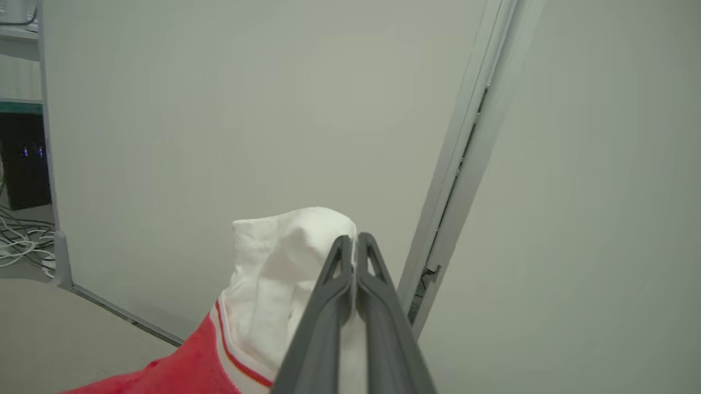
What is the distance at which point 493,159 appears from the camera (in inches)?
15.34

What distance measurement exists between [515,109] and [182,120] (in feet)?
1.849

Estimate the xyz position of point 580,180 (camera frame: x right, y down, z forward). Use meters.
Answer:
(0.317, -0.051, 0.366)

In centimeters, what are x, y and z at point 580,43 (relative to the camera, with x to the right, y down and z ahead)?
(29.1, -22.0, 32.8)

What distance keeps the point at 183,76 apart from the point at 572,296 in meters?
0.757

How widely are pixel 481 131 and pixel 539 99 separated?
8.0cm

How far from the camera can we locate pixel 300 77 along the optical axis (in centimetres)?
42.9

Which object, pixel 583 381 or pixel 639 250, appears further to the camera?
pixel 583 381

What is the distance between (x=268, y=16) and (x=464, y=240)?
46.9 cm

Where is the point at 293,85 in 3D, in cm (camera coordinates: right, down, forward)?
(-9.2, -21.3, 43.6)

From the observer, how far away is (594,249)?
39.0 centimetres

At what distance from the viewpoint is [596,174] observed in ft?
1.174

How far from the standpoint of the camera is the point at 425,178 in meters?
0.423

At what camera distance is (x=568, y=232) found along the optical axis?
0.395 m

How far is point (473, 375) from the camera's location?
51.0cm

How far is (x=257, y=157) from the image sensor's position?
490 millimetres

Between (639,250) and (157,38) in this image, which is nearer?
(639,250)

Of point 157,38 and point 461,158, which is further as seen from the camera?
point 157,38

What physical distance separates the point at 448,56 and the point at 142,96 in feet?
1.830

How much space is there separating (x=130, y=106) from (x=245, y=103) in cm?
26.7

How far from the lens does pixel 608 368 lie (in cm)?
42.3
